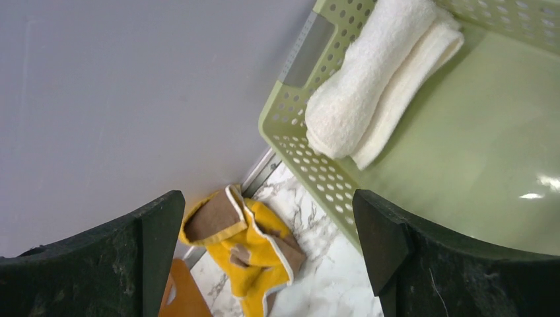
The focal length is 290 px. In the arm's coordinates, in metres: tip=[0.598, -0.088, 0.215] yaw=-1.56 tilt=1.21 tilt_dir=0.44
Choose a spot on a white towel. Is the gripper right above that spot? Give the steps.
White towel: pixel (438, 45)
Spot straight below the gripper: (420, 196)
Gap right in the image ≈ 0.039 m
Gap up in the image ≈ 0.128 m
Image right, in the arm's axes = (cos(yaw), sin(yaw)) = (cos(-1.56), sin(-1.56)) = (0.011, -1.000)
Image up, in the arm's axes = (-sin(yaw), cos(yaw)) = (1.000, 0.011)
Move = gap right × image right + gap up × image up = 0.039 × (0.011, -1.000) + 0.128 × (1.000, 0.011) = (0.128, -0.038) m
Target = tip + move = (0.598, -0.088) + (0.128, -0.038) = (0.726, -0.126) m
Length of the move = √(0.128² + (-0.038)²) = 0.134 m
Lined up (within 0.02 m)? 0.134 ≥ 0.02, so no
